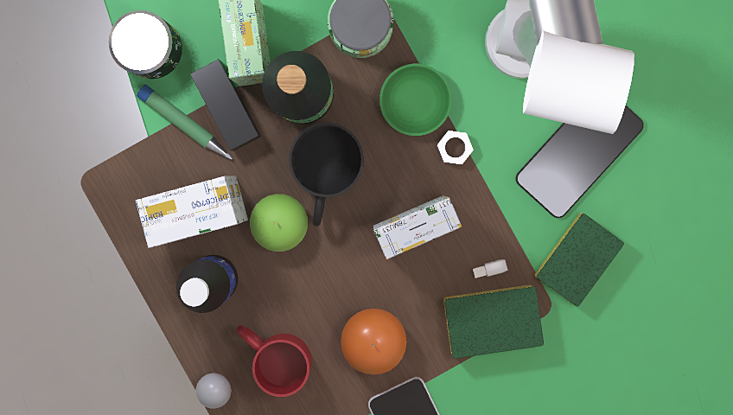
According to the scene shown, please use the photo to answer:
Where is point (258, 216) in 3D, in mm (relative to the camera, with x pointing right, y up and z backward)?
(-128, -11, -1968)

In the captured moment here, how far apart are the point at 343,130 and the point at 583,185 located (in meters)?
0.300

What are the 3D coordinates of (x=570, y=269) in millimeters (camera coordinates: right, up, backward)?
(247, -75, -1995)

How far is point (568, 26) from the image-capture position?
4.268 ft

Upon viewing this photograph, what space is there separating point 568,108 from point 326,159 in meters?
0.760

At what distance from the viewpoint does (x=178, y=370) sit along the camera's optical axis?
2.747 meters

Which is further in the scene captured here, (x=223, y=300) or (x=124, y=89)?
(x=124, y=89)

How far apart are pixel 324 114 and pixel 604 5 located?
36.8 centimetres

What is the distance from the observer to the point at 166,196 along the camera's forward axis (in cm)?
185.5

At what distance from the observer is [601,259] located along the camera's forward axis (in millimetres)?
1994

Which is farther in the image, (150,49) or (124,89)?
(124,89)

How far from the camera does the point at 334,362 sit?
2.029m

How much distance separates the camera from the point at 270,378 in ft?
6.644

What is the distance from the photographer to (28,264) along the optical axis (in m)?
2.744

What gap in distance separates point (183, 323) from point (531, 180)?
0.461m

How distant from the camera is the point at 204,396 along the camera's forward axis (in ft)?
6.526
